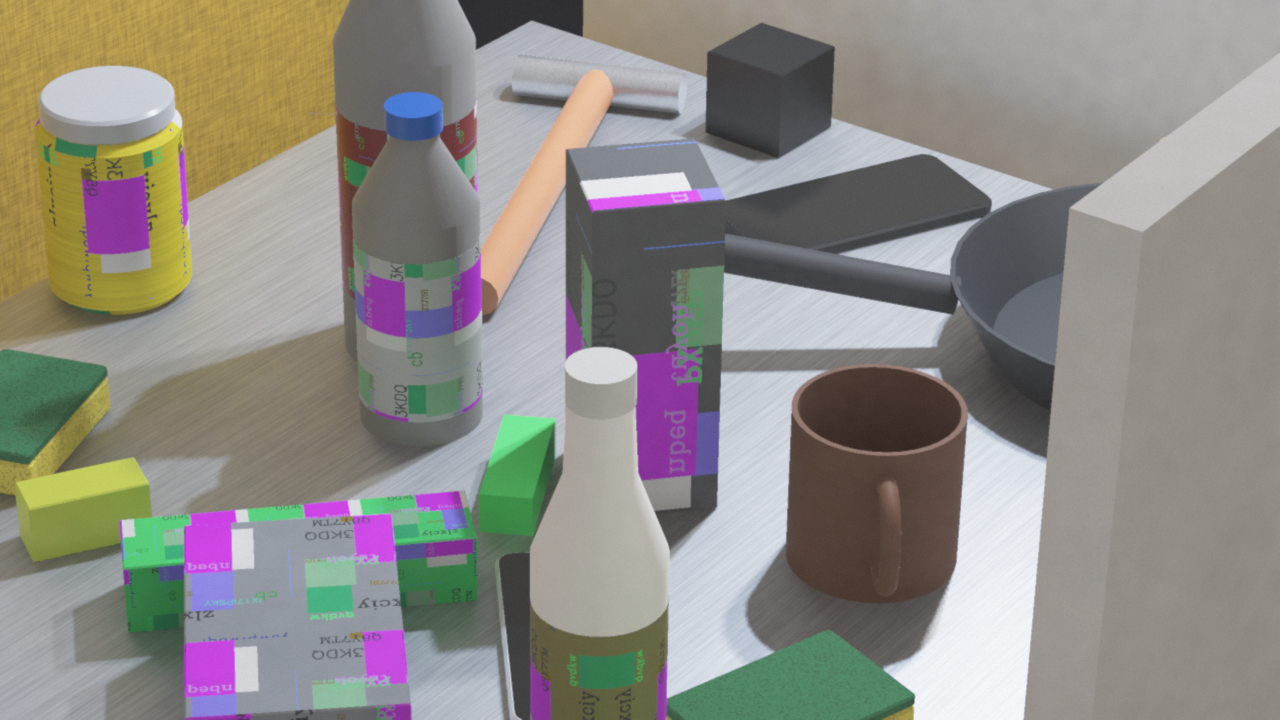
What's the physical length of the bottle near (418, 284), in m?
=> 0.19 m.
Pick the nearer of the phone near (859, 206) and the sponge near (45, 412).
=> The sponge.
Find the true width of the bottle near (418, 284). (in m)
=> 0.07 m.
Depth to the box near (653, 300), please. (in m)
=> 1.58 m.
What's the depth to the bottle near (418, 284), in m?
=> 1.65 m.
